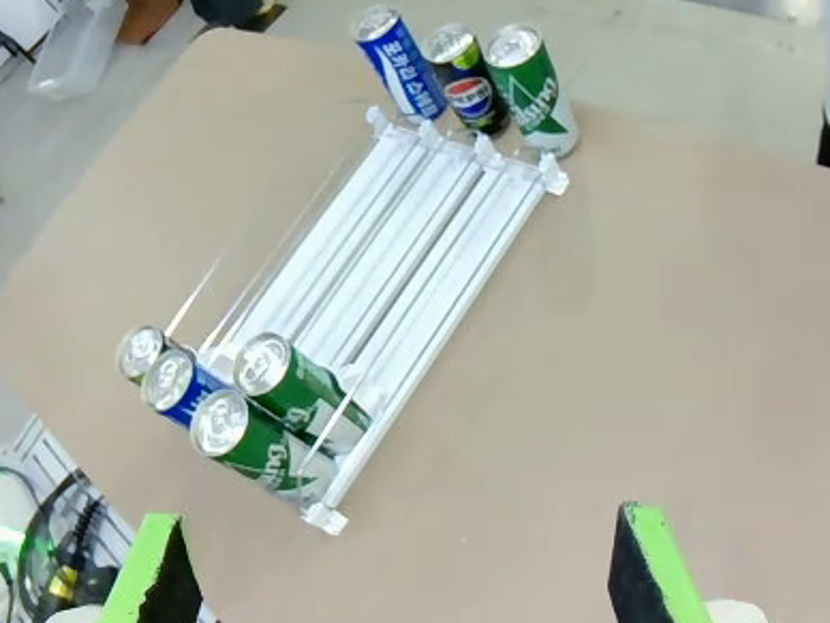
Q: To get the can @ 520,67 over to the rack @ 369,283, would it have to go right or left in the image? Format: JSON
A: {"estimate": "left"}
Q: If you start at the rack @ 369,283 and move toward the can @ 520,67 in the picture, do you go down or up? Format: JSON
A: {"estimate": "up"}
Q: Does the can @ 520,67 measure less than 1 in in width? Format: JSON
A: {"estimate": false}
